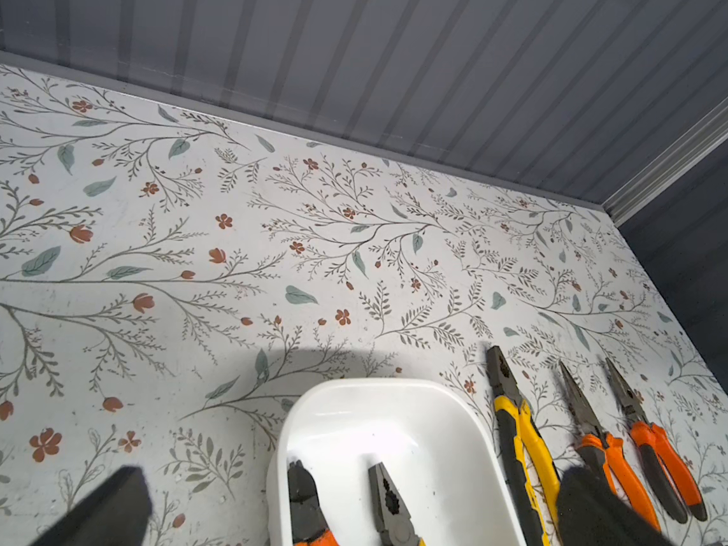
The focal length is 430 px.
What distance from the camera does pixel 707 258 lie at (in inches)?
29.16

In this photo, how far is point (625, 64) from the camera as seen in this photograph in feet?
1.992

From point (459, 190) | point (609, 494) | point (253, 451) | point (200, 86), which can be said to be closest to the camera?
point (609, 494)

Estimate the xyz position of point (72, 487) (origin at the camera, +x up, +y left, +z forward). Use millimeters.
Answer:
(-117, 172, 254)

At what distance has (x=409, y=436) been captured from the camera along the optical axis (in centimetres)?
37.2

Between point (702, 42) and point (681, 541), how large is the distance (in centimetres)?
59.8

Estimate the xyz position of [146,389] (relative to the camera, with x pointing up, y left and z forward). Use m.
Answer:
(-0.075, 0.152, 0.299)

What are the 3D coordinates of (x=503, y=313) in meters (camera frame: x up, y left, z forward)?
(-0.044, -0.165, 0.523)

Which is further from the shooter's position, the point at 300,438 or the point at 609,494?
the point at 300,438

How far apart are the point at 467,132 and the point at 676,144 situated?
41.4cm

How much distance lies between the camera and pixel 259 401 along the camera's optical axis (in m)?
0.332

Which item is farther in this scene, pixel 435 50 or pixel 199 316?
pixel 435 50

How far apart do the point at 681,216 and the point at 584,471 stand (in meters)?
0.868

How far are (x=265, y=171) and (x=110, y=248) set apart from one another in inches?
7.21

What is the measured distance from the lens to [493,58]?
553mm

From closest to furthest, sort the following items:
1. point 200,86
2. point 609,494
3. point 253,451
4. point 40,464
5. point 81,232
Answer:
1. point 609,494
2. point 40,464
3. point 253,451
4. point 81,232
5. point 200,86

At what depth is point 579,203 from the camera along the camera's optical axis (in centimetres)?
79.6

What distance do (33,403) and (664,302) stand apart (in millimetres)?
835

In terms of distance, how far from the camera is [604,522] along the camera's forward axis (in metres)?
0.083

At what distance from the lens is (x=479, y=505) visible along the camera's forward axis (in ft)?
1.066

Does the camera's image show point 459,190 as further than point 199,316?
Yes

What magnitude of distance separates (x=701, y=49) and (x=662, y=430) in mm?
500

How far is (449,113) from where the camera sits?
60.9 cm
